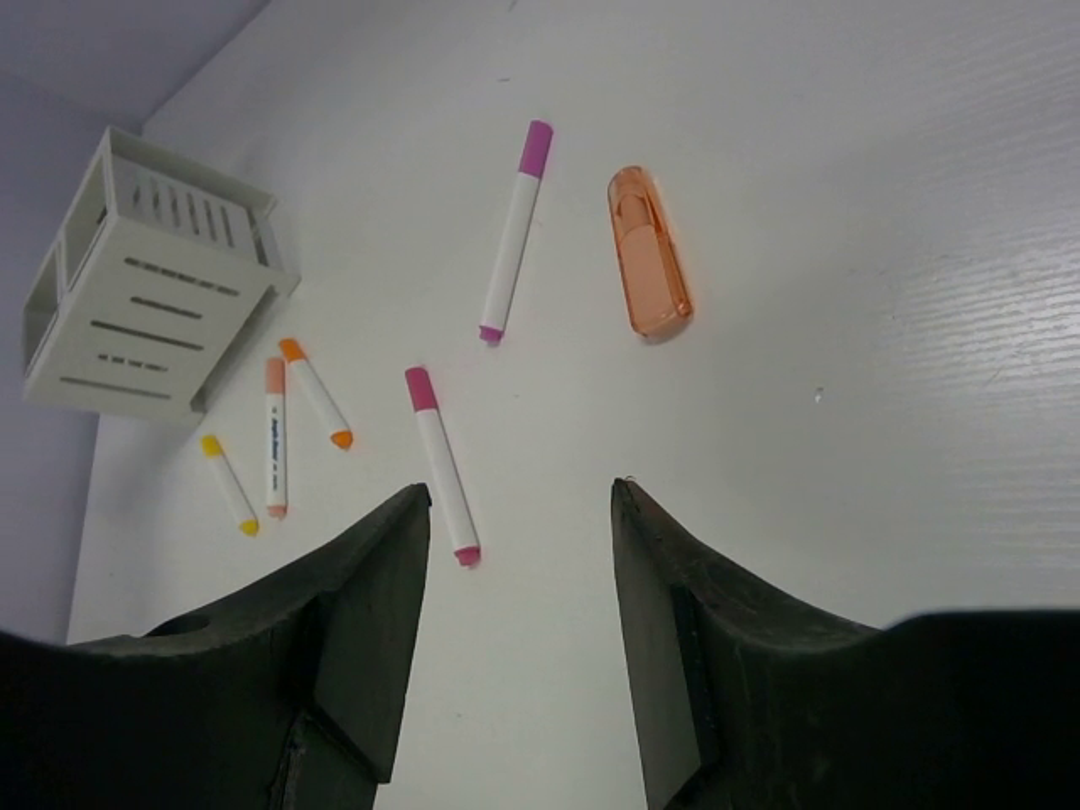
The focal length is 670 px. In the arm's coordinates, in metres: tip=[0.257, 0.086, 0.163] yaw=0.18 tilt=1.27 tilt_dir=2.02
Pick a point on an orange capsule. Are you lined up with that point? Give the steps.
Orange capsule: pixel (648, 250)
Spot straight below the gripper: (769, 541)
Error right in the image ≈ -0.031 m
Error up in the image ≈ 0.126 m
Image right, in the arm's axes = (cos(yaw), sin(yaw)) = (cos(0.18), sin(0.18)) = (0.984, 0.179)
Image up, in the arm's axes = (-sin(yaw), cos(yaw)) = (-0.179, 0.984)
Move = error right × image right + error up × image up = -0.031 × (0.984, 0.179) + 0.126 × (-0.179, 0.984) = (-0.053, 0.118) m
Target = tip + move = (0.257, 0.086) + (-0.053, 0.118) = (0.204, 0.204) m
Length of the move = √((-0.053)² + 0.118²) = 0.129 m
Lined up (within 0.02 m)? 0.129 ≥ 0.02, so no
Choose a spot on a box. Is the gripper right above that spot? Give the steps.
Box: pixel (152, 279)
Spot straight below the gripper: (769, 541)
Error right in the image ≈ -0.378 m
Error up in the image ≈ 0.202 m
Image right, in the arm's axes = (cos(yaw), sin(yaw)) = (cos(0.18), sin(0.18)) = (0.984, 0.179)
Image up, in the arm's axes = (-sin(yaw), cos(yaw)) = (-0.179, 0.984)
Move = error right × image right + error up × image up = -0.378 × (0.984, 0.179) + 0.202 × (-0.179, 0.984) = (-0.408, 0.131) m
Target = tip + move = (0.257, 0.086) + (-0.408, 0.131) = (-0.151, 0.217) m
Length of the move = √((-0.408)² + 0.131²) = 0.429 m
Lined up (within 0.02 m)? 0.429 ≥ 0.02, so no
